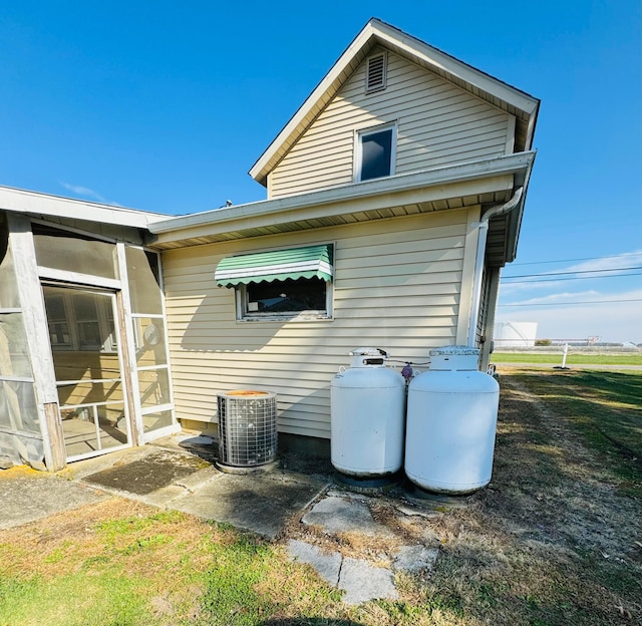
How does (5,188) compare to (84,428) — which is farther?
(84,428)

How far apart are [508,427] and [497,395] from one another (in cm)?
320

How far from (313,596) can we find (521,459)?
321 centimetres

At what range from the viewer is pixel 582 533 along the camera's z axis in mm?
2232

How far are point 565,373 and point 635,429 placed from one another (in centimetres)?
909

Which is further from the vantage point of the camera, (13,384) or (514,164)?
(13,384)

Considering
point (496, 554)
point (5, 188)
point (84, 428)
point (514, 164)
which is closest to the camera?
point (496, 554)

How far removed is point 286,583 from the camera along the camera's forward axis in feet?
5.74

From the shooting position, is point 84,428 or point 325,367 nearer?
point 325,367

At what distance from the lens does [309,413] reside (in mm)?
3736

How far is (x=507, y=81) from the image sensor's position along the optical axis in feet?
14.0

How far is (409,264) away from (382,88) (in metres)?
4.10

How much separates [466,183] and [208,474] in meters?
4.09

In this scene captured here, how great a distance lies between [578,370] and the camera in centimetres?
1329

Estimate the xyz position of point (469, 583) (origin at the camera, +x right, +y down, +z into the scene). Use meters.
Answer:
(0.91, 1.66, 1.75)

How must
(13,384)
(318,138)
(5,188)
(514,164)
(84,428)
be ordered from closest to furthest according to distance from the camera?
(514,164)
(5,188)
(13,384)
(84,428)
(318,138)

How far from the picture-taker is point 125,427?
14.2 feet

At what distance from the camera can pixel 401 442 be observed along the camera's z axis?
2.86 meters

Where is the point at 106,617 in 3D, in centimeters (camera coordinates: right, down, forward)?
(-117, 166, 155)

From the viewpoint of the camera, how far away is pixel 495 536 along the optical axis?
2.19 meters

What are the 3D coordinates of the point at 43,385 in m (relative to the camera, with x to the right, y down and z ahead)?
(-3.10, 0.81, 3.18)

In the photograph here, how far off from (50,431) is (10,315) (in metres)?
1.40

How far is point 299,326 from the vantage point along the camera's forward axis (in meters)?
3.75
